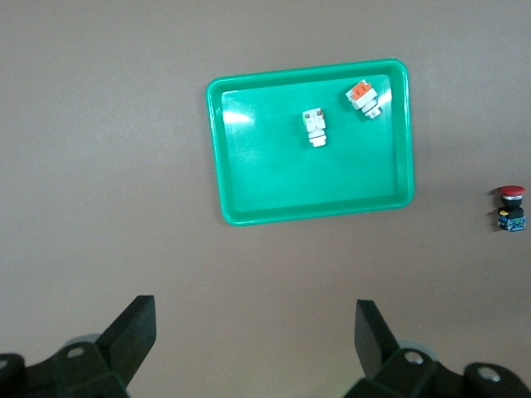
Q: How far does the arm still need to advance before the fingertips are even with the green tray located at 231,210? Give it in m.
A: I'd say 0.441 m.
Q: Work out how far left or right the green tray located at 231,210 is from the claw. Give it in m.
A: 0.071 m left.
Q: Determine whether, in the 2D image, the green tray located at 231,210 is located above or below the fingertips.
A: The green tray located at 231,210 appears above the fingertips in the 2D image.
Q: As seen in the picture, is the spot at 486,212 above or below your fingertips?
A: The spot at 486,212 appears above the fingertips in the picture.
